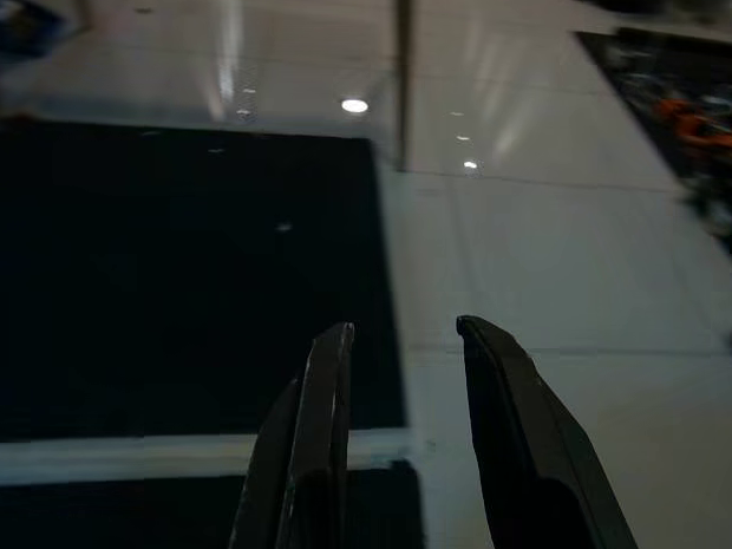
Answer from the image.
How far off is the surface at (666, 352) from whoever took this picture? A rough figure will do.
about 971 millimeters
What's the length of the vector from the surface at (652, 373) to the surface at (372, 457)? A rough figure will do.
about 581 millimeters
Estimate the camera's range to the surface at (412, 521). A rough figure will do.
about 729 millimeters
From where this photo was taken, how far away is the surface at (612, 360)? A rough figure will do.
about 947 millimeters
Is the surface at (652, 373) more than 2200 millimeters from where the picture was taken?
no
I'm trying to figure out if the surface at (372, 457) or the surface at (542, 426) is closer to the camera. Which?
the surface at (542, 426)
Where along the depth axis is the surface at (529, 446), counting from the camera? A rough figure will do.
about 70 millimeters
